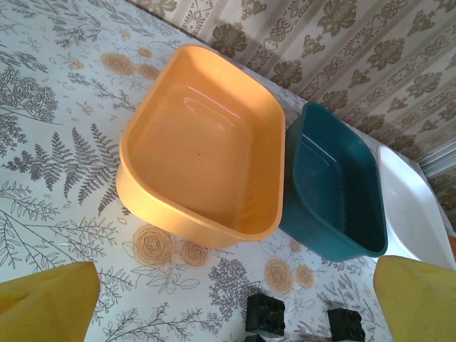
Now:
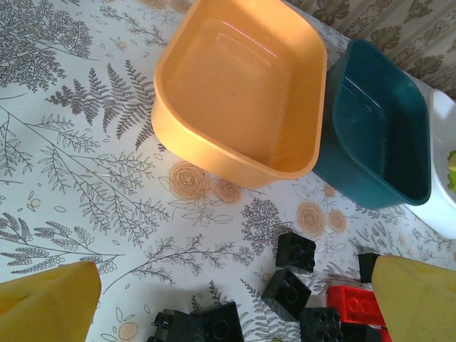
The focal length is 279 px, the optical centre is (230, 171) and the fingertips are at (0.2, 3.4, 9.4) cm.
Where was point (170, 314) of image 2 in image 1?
out of view
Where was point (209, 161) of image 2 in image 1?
[175, 225]
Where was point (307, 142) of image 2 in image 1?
[270, 201]
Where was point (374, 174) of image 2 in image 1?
[334, 229]
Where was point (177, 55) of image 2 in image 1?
[144, 118]
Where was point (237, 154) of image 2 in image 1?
[202, 219]
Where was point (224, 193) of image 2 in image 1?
[191, 255]
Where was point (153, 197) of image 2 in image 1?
[115, 265]
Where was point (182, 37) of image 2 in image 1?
[150, 103]
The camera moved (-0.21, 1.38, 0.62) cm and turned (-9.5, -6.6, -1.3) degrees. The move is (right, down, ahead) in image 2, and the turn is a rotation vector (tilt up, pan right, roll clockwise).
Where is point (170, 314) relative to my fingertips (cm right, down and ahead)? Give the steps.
Same point in image 1: out of view, so can't triangulate
Depth by eye ~ 19.1 cm
Right of the camera = (x - centre x) * depth / focal length = (170 - 230) * 19.1 / 279 = -4.1 cm
Down from the camera = (y - centre y) * depth / focal length = (314 - 171) * 19.1 / 279 = 9.8 cm
Offset = (right, down, depth) - fingertips = (-4.1, 9.8, 19.1) - (0.2, 3.4, 9.4) = (-4.3, 6.4, 9.7) cm
Between the fingers? no
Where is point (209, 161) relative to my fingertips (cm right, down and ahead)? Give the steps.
Same point in image 1: (175, 225)
Lens distortion: small
Without the rotation = (175, 225) rotated by (9.5, 6.6, 1.3) degrees = (208, 177)
Shift in y = 177 - 161 = 16 px
Pixels from centre = 177 - 171 = 6 px
Depth = (focal length * move down - pixels from centre * move ahead) / shift = (279 * 1.38 - 6 * 0.62) / 16 = (385.02 - 3.72) / 16 = 381.3 / 16 = 23.8 cm
Right of the camera = (x - centre x) * depth / focal length = (209 - 230) * 23.8 / 279 = -1.8 cm
Down from the camera = (y - centre y) * depth / focal length = (161 - 171) * 23.8 / 279 = -0.9 cm
Offset = (right, down, depth) - fingertips = (-1.8, -0.9, 23.8) - (0.2, 3.4, 9.4) = (-2.0, -4.3, 14.4) cm
Between the fingers? no
